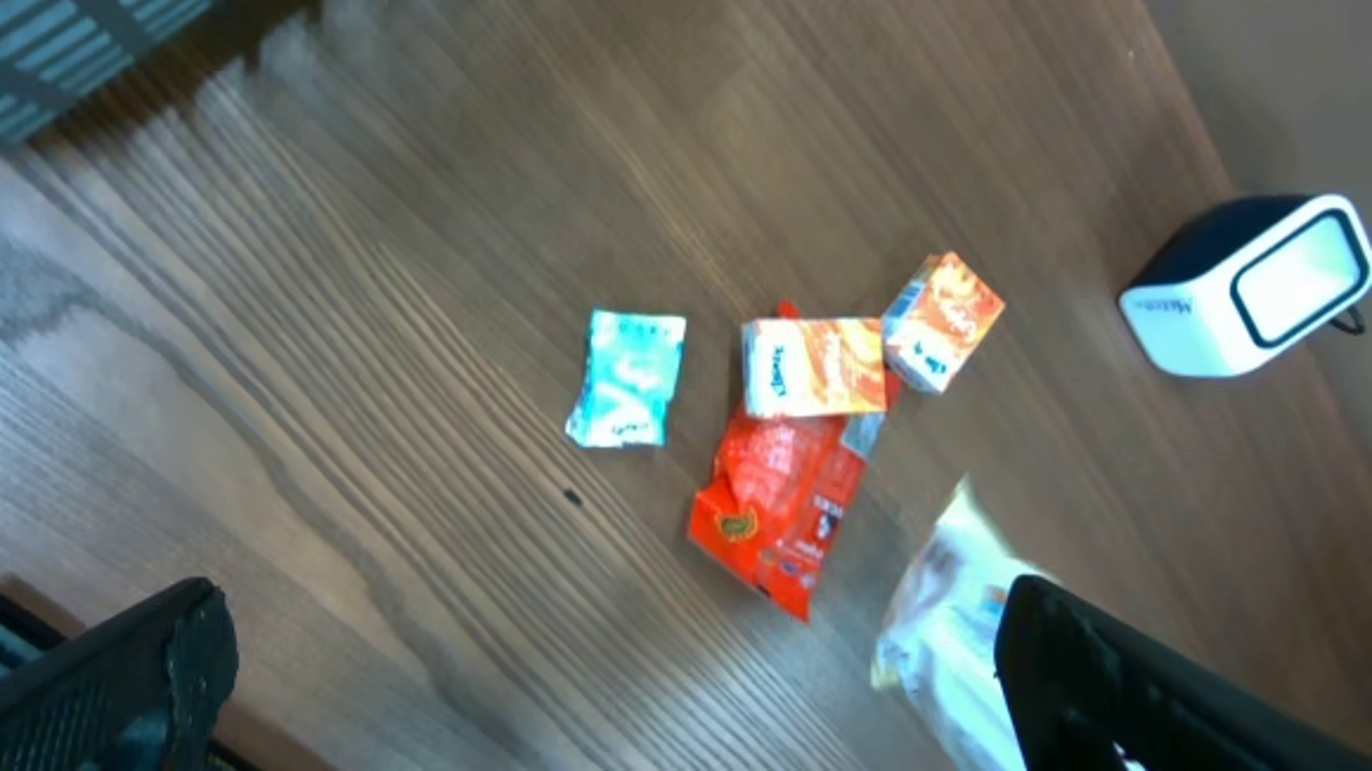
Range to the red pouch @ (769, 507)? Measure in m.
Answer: The camera is 0.432 m from the red pouch @ (769, 507).
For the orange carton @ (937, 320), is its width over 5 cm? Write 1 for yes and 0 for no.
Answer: 1
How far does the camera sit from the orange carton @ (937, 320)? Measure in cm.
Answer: Looks like 46.7 cm.
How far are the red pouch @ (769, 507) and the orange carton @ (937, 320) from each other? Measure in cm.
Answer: Close to 15.7 cm.
